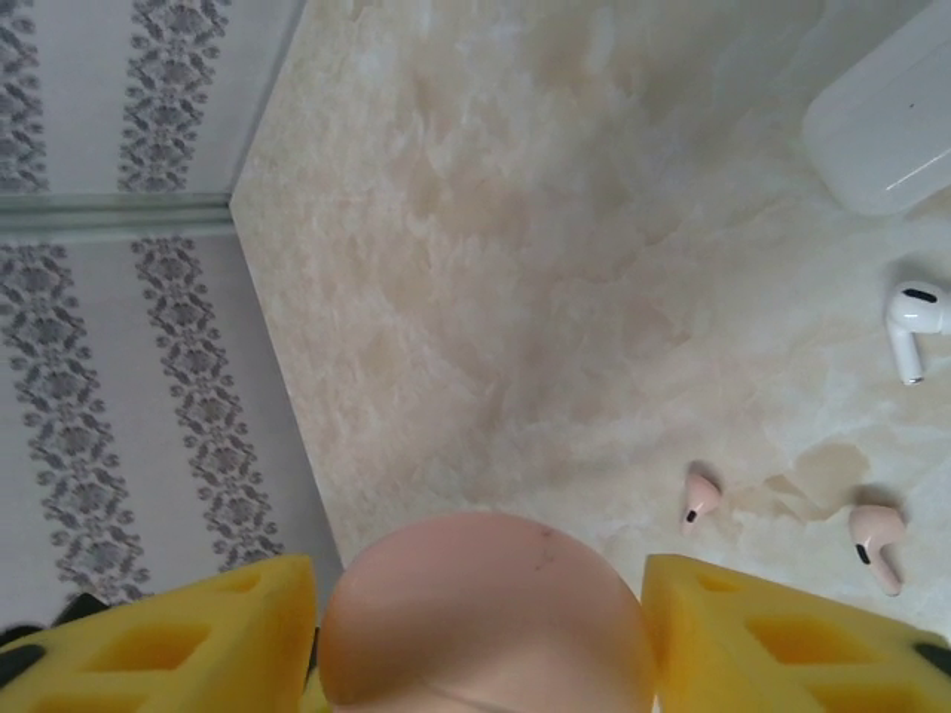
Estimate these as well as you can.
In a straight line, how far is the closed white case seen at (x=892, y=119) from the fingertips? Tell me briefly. About 17 cm from the closed white case.
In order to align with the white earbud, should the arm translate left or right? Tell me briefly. Confirmed: right.
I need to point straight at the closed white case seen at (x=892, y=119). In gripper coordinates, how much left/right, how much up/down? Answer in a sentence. Move 12 cm right and 6 cm up.
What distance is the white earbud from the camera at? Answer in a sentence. The white earbud sits about 18 cm away.
